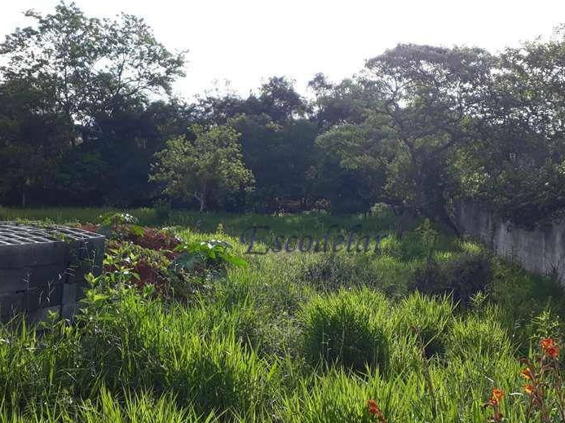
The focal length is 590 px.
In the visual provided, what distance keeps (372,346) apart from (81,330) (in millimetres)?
2326

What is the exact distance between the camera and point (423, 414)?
2.99 m

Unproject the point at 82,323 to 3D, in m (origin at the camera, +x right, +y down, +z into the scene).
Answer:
(-1.75, 0.99, 5.22)

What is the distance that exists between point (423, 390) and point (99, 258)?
359 cm

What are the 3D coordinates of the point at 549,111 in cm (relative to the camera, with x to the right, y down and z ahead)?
(604, -226, 1331)

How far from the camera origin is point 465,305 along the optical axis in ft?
24.5

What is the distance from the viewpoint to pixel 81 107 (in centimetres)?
2675

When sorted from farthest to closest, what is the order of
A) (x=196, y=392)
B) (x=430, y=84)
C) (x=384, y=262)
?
(x=430, y=84), (x=384, y=262), (x=196, y=392)

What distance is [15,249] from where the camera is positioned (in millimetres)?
5090

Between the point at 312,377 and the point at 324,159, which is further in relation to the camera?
the point at 324,159

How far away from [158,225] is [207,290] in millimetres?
11573

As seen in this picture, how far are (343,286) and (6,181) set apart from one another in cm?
1995

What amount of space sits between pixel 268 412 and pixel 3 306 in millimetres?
2751

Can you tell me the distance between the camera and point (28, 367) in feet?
12.7

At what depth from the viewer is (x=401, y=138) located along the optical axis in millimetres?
16892

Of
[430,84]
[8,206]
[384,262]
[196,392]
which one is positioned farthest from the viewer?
[8,206]

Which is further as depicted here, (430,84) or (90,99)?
(90,99)

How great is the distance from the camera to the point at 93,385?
3.95 m

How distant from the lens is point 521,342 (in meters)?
5.59

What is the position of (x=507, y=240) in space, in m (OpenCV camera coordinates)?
(4.61, 0.60, 12.05)

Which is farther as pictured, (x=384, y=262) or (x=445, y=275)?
(x=384, y=262)

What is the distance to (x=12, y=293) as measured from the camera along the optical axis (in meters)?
5.13

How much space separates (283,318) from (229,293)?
0.84 meters
